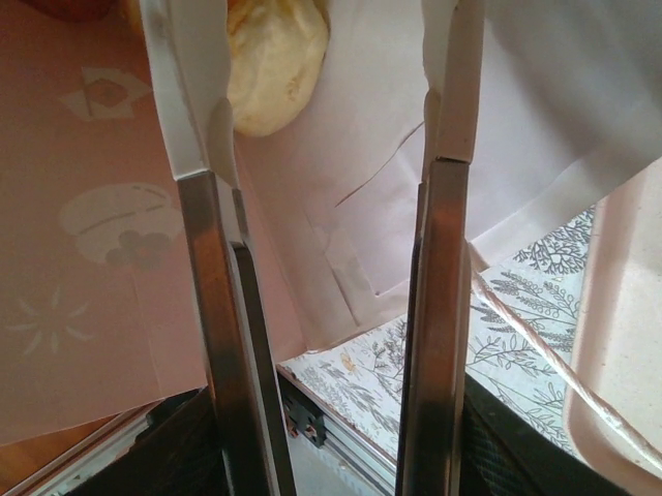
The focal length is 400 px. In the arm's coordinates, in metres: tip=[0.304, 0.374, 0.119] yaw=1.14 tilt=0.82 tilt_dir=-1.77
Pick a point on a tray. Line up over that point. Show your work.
Tray: at (617, 351)
Going straight down, the gripper lands at: (535, 219)
Gap right in the picture: about 0.043 m
Gap up in the picture: about -0.041 m
Picture right, in the arm's axes = (cos(yaw), sin(yaw)) = (cos(1.14), sin(1.14)) = (0.418, 0.909)
Picture up, in the arm's axes = (-sin(yaw), cos(yaw)) = (-0.909, 0.418)
Move = gap right * picture right + gap up * picture up = 0.043 * (0.418, 0.909) + (-0.041) * (-0.909, 0.418) = (0.055, 0.022) m
Target = tip + move = (0.304, 0.374) + (0.055, 0.022) = (0.359, 0.396) m
Distance to move = sqrt(0.055^2 + 0.022^2) = 0.059 m
Lined up before moving (within 0.02 m)? 0.059 >= 0.02, so no
